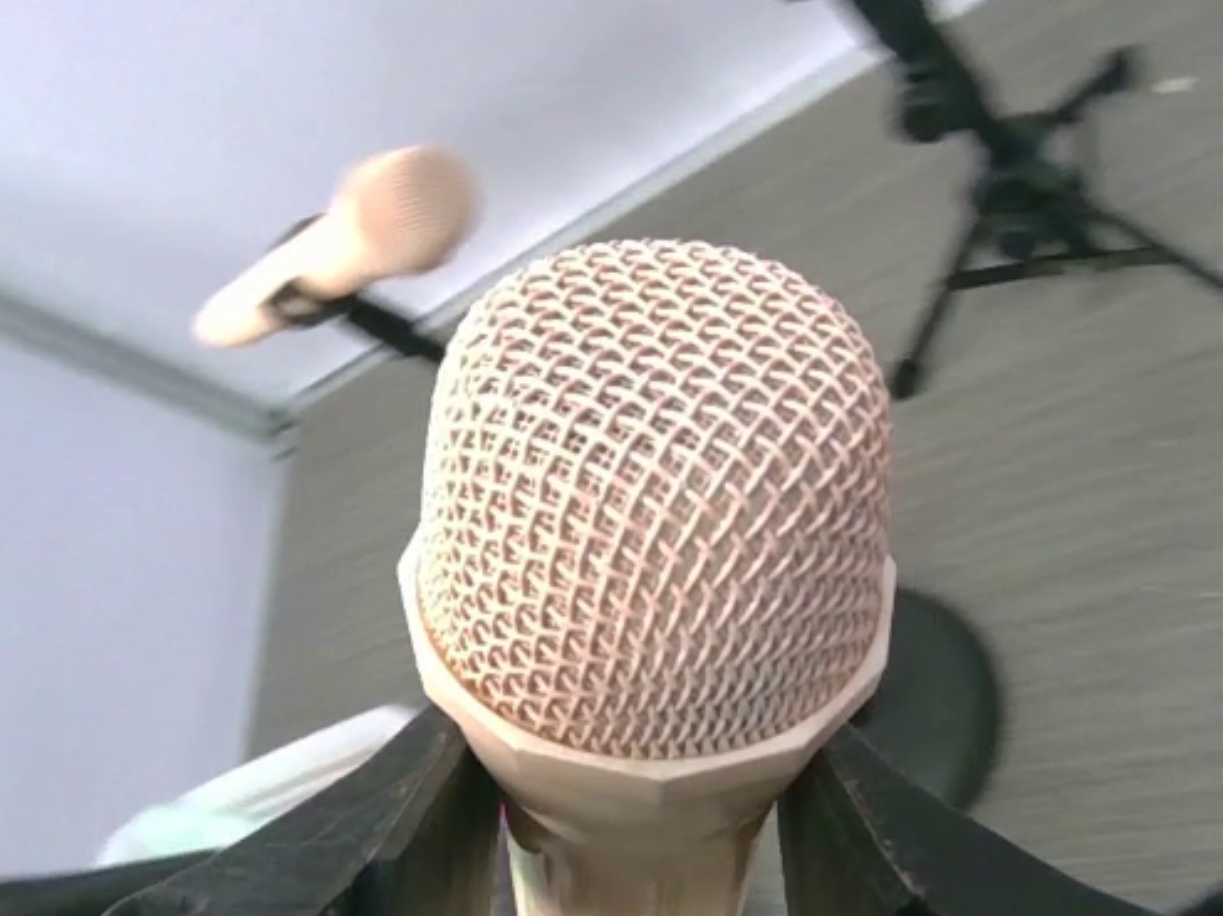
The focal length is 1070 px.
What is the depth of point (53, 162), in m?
0.688
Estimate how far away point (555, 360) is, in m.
0.095
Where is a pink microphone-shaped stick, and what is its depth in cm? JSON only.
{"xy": [649, 568], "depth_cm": 9.5}
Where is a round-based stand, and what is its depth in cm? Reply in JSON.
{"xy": [927, 719], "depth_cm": 42.3}
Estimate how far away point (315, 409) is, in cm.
88.9
